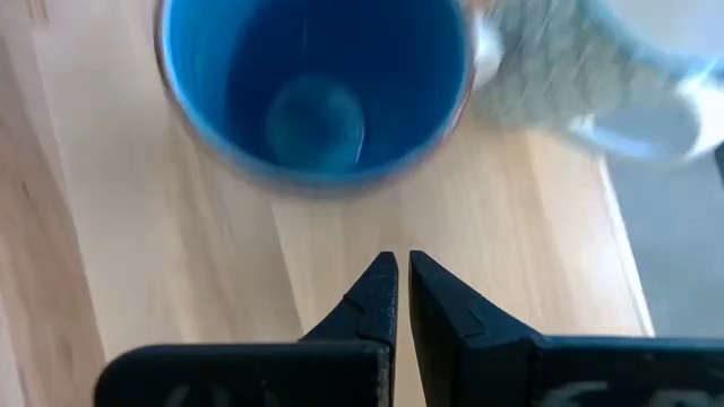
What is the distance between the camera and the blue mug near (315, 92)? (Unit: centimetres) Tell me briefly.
Looking through the camera, the blue mug near (315, 92) is about 18.0 cm away.
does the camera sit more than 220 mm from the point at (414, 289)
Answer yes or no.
No
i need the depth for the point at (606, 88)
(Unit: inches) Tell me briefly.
The point at (606, 88) sits 5.3 in from the camera.
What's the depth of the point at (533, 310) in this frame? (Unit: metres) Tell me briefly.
The point at (533, 310) lies at roughly 0.210 m from the camera.
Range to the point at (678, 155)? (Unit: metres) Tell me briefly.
The distance between the lens and the point at (678, 155) is 0.142 m.
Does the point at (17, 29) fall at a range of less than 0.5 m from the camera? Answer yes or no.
Yes
